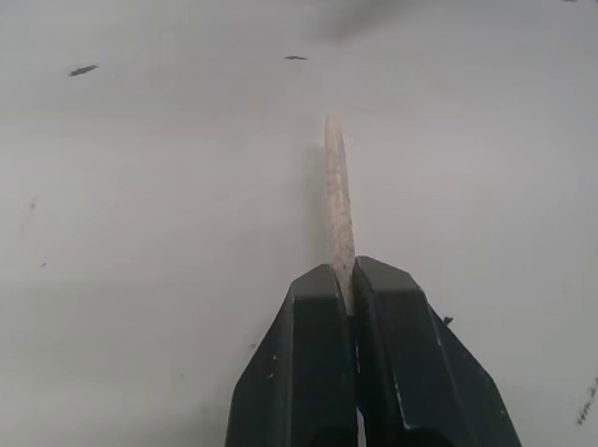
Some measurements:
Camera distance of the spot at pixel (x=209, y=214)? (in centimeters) 11.8 cm
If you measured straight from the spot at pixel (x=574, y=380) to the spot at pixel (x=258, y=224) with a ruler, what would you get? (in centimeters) 7.7 cm
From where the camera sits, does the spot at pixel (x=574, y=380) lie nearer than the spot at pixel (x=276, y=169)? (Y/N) Y
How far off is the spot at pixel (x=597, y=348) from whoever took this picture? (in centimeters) 10.5 cm
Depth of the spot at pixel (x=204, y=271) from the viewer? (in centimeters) 11.1 cm
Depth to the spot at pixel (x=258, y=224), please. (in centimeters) 11.7 cm
